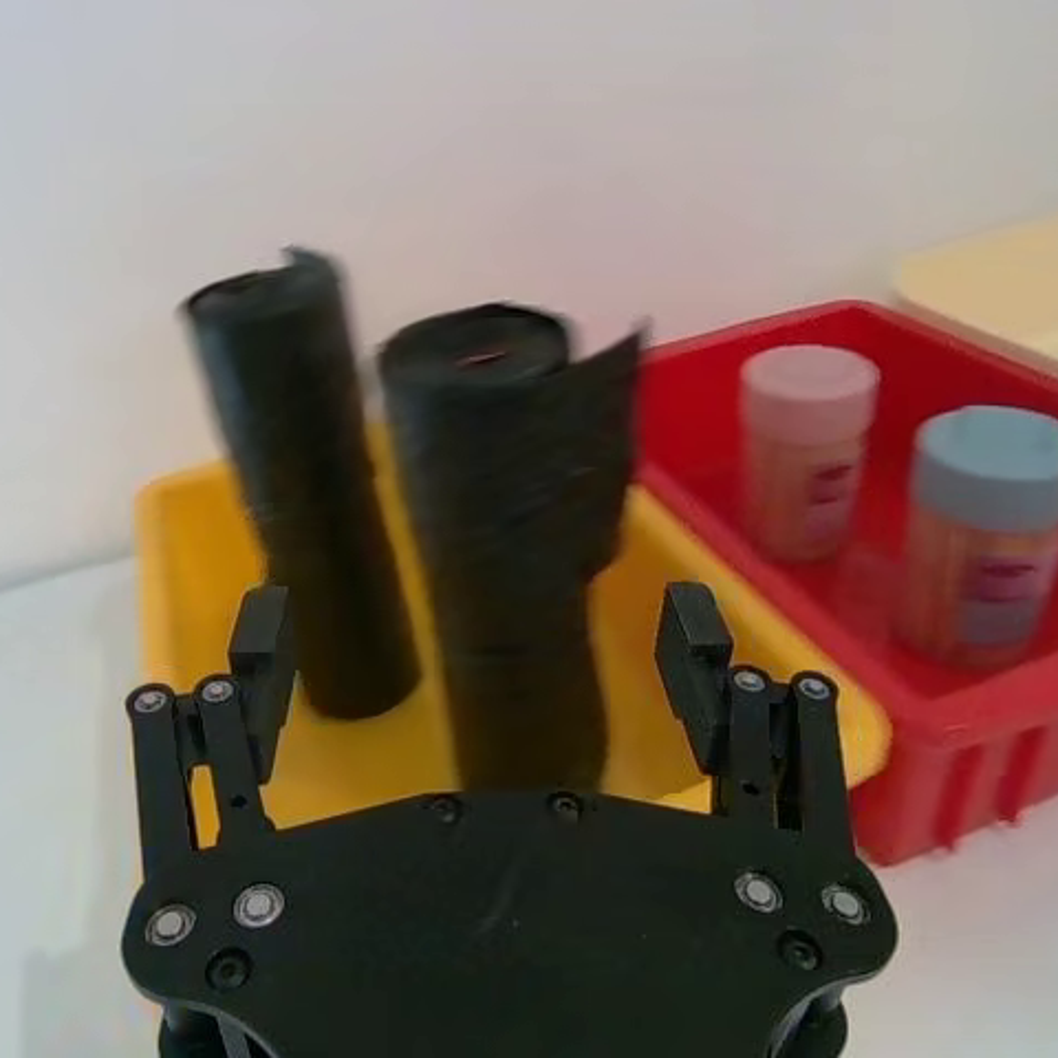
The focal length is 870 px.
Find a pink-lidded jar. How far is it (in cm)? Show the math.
Pixel: (810, 395)
Edge pixels: (810, 347), (810, 558)
Span in pixels = 558 − 347 = 211 px
Real span ≈ 8.8 cm
Depth = focal length × real span ÷ span in pixels = 870 × 8.8 ÷ 211 = 36.3 cm
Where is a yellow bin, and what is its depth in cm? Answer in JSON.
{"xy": [197, 545], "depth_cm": 37.6}
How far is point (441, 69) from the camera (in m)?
0.393
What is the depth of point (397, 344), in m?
0.206
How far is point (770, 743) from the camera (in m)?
0.142
